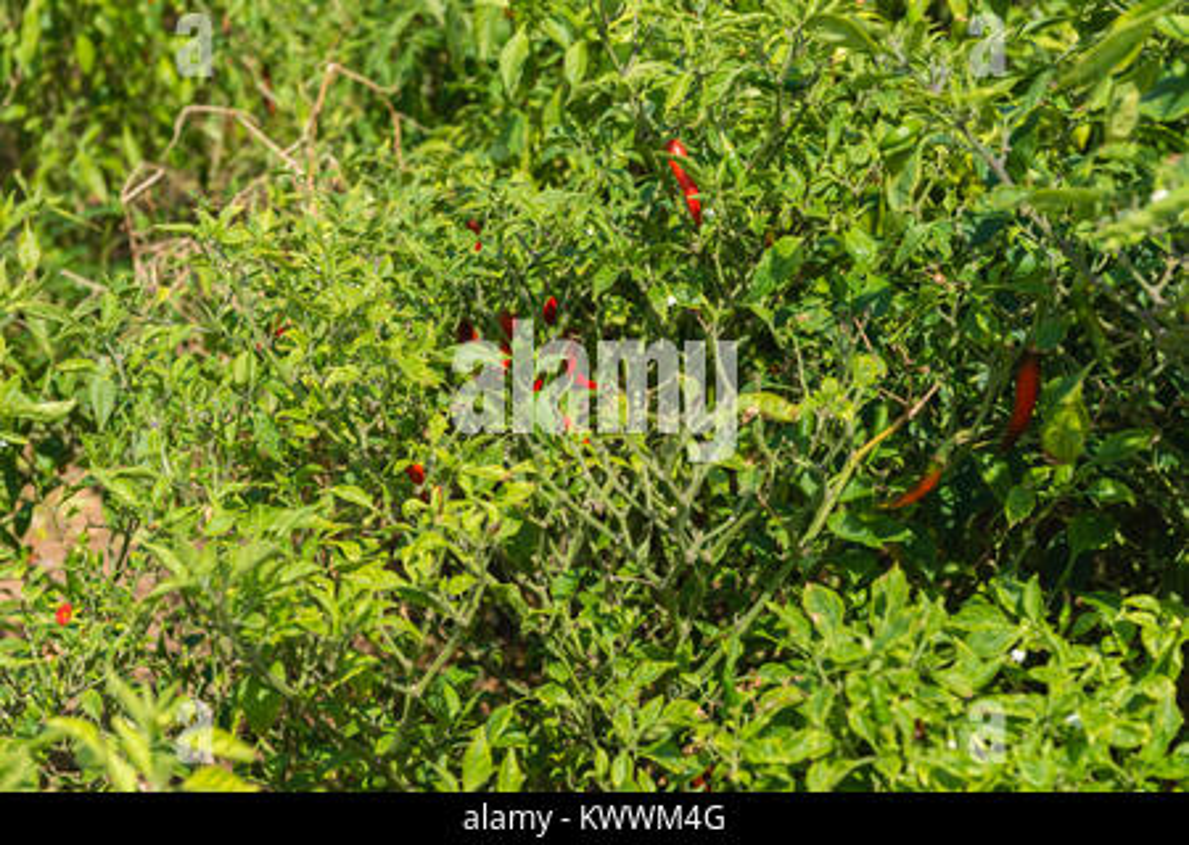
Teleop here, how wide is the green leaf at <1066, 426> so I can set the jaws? around 0.03m
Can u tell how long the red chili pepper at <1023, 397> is around 0.07m
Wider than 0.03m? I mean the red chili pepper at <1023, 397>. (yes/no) no
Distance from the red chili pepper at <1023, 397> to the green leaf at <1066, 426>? around 0.06m
